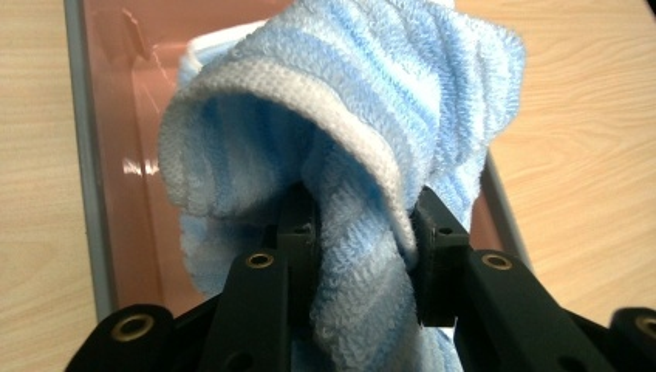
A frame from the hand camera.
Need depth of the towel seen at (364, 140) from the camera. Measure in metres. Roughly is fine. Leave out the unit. 0.07
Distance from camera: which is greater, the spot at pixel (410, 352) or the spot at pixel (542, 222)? spot at pixel (542, 222)
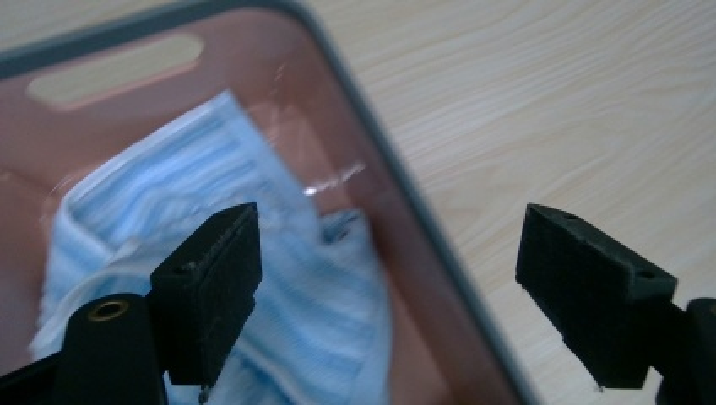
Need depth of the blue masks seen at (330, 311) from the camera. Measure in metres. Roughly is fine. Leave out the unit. 0.21
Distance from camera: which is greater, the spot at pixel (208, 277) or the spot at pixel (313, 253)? spot at pixel (313, 253)
